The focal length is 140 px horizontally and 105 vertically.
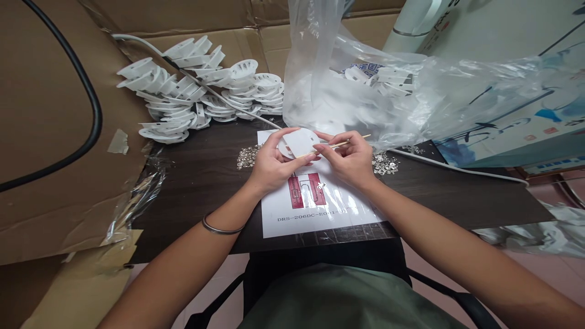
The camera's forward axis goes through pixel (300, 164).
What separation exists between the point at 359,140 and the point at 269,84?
0.268 metres

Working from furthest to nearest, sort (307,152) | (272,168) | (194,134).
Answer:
1. (194,134)
2. (307,152)
3. (272,168)

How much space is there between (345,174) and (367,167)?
0.035 meters

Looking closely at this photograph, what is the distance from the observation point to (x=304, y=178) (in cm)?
28.2

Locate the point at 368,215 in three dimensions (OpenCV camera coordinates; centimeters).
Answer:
(11.5, 11.6, 24.4)

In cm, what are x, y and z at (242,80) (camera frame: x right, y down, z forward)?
(-11.7, -22.2, 28.9)

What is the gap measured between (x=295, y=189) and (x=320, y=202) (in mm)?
55

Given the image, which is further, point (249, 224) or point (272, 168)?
point (249, 224)

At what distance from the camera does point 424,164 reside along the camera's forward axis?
0.971 feet

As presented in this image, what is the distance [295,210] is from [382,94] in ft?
1.263

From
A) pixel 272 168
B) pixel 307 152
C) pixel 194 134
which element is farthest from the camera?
pixel 194 134

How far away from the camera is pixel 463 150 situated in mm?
265

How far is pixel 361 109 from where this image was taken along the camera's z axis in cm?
33.7

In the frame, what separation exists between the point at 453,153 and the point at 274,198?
36.5 cm

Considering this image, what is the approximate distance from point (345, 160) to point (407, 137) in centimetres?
14.0

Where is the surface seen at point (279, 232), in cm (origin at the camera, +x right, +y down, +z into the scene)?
(-3.4, 14.8, 23.3)

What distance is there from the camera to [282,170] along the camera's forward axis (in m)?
0.205

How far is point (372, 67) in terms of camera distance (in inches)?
13.55

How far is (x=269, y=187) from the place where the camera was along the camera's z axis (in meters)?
0.215

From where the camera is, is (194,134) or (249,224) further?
(194,134)

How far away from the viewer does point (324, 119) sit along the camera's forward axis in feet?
1.095

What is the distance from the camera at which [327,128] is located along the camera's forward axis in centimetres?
33.5

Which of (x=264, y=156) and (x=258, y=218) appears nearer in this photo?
(x=264, y=156)
